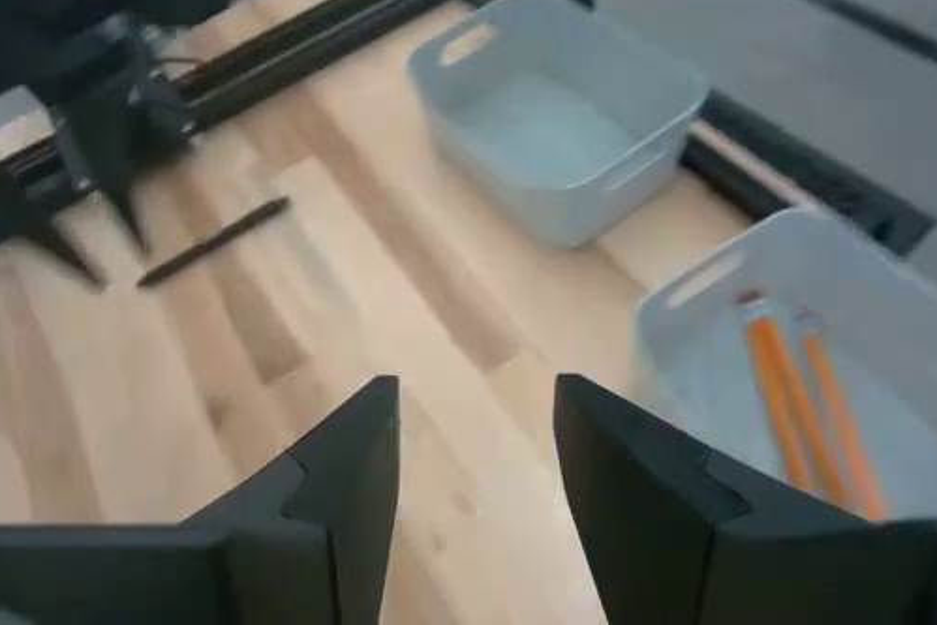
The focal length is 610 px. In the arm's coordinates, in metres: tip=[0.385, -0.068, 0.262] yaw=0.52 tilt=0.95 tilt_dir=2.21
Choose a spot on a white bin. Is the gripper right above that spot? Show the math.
White bin: pixel (924, 359)
Where the gripper would land: (520, 590)
Offset right in the image ~ 0.229 m
Offset up in the image ~ 0.104 m
Image right, in the arm's axes = (cos(yaw), sin(yaw)) = (cos(0.52), sin(0.52)) = (0.868, 0.497)
Image up, in the arm's axes = (-sin(yaw), cos(yaw)) = (-0.497, 0.868)
Move = offset right * image right + offset up * image up = 0.229 * (0.868, 0.497) + 0.104 * (-0.497, 0.868) = (0.147, 0.204) m
Target = tip + move = (0.385, -0.068) + (0.147, 0.204) = (0.532, 0.136) m
Distance to move = sqrt(0.147**2 + 0.204**2) = 0.251 m
Lined up (within 0.02 m)? 0.251 >= 0.02, so no
